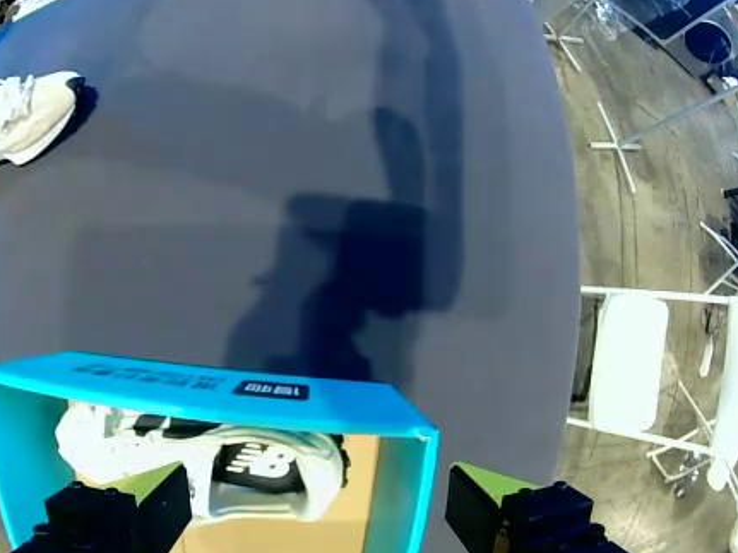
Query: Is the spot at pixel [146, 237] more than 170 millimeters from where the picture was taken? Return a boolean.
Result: true
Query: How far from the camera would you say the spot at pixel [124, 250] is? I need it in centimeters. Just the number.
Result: 31.8
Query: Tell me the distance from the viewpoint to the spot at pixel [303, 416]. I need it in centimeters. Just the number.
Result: 20.5
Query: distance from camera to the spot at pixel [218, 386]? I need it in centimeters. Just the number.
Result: 25.3
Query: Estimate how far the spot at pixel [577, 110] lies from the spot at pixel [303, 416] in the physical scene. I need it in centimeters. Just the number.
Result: 176.6
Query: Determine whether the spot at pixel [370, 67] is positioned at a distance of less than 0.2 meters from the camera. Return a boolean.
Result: false
